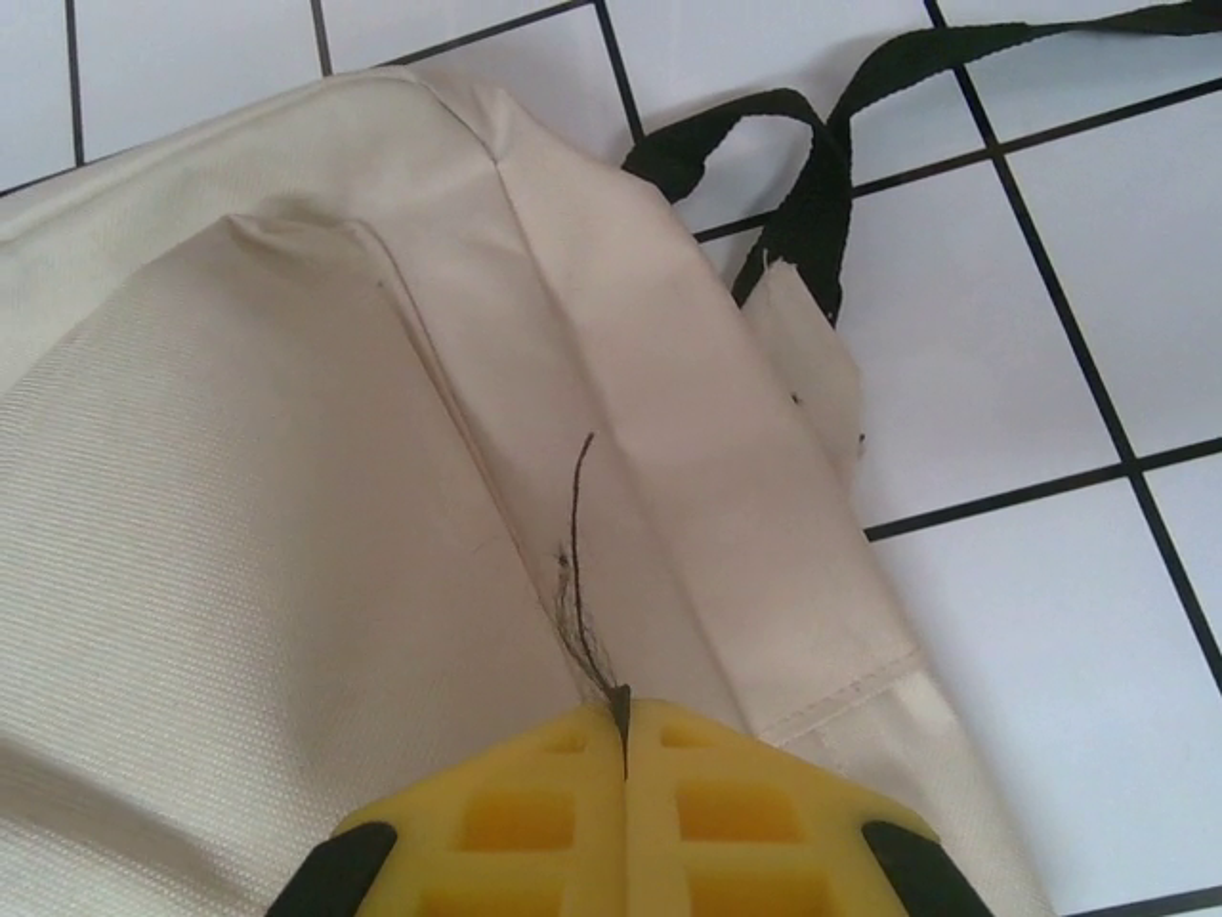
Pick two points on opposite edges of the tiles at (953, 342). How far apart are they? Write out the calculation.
True size ≈ 9.4 cm
Edges: (912, 185), (993, 492)
Size in pixels = √((993 − 912)² + (492 − 185)²) = 318 px
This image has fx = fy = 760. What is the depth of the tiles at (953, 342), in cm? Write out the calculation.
Depth = focal length × true size ÷ size in pixels = 760 × 9.4 ÷ 318 = 22.5 cm
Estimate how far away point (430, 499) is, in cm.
19.6
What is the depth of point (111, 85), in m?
0.284
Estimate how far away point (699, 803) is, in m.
0.070
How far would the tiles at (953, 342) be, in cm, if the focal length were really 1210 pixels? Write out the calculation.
Depth = focal length × true size ÷ size in pixels = 1210 × 9.4 ÷ 318 = 35.8 cm
